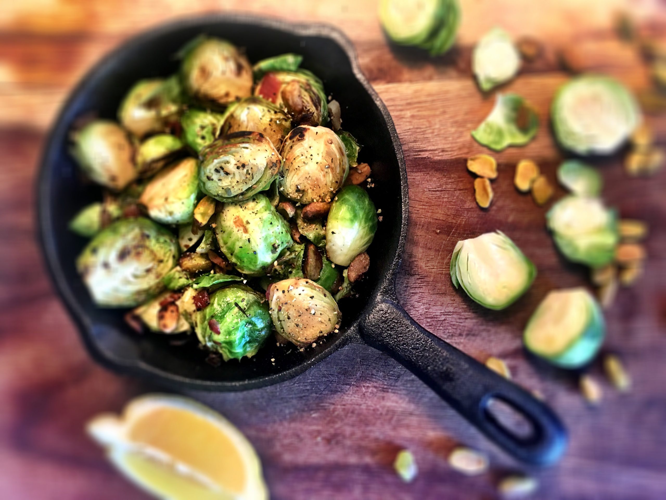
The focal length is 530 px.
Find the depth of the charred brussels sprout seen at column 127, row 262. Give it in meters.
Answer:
0.246 meters.
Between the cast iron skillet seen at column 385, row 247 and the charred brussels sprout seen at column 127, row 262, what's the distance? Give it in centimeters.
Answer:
12.1 centimeters.
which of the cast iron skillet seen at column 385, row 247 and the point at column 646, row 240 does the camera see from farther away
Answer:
The cast iron skillet seen at column 385, row 247.
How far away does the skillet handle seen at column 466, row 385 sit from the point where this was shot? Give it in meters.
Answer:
0.201 meters.
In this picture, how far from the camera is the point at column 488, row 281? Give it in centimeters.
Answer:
20.8 centimeters.
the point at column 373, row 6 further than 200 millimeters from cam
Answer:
Yep.
